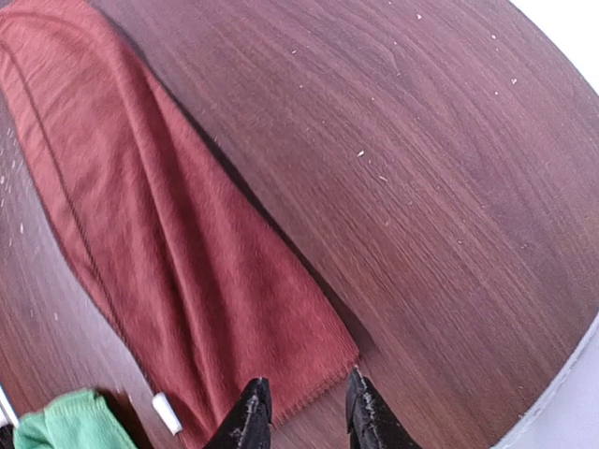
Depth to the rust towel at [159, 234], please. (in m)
0.199
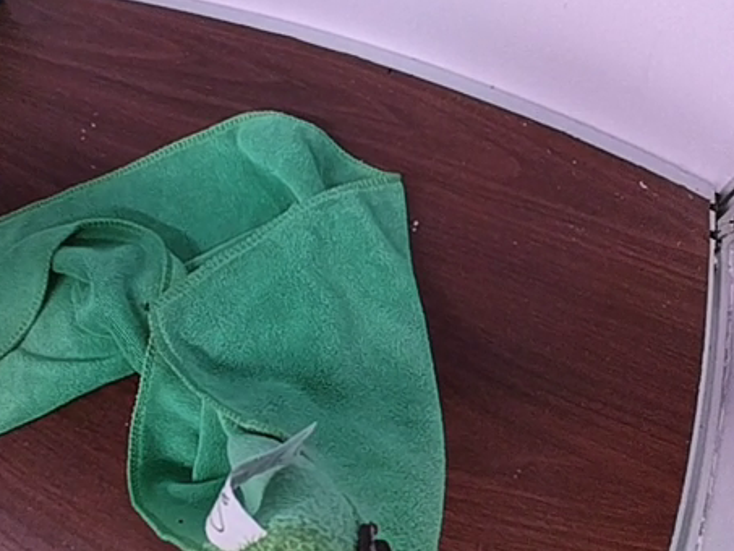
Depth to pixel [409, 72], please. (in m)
0.405
